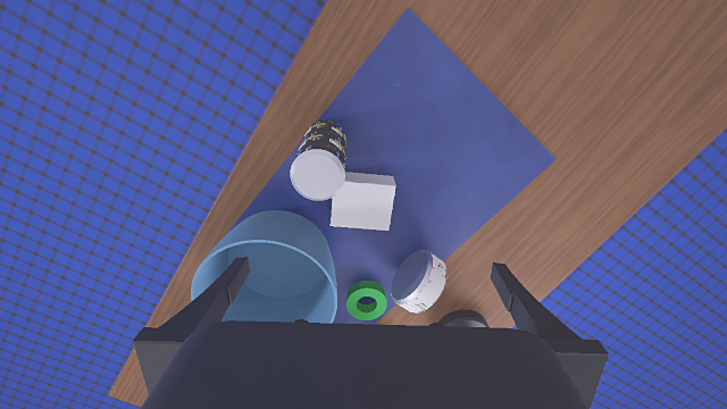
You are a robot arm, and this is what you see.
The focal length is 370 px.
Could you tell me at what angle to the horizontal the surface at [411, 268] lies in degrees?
Approximately 90°.
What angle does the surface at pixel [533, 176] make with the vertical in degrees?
Approximately 85°.
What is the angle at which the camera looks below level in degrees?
Approximately 65°.
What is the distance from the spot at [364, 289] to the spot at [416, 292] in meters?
Approximately 0.101 m.
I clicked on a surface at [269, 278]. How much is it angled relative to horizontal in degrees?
Approximately 0°.
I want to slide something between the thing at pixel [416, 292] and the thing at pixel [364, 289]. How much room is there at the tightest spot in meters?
Approximately 0.023 m.
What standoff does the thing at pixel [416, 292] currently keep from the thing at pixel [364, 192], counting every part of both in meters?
Approximately 0.064 m.
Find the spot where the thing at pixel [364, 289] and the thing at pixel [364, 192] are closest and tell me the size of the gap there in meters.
Approximately 0.109 m.
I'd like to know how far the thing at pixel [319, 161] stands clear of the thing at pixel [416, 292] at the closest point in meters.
Approximately 0.176 m.
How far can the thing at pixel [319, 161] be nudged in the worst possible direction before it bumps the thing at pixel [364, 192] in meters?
Approximately 0.016 m.
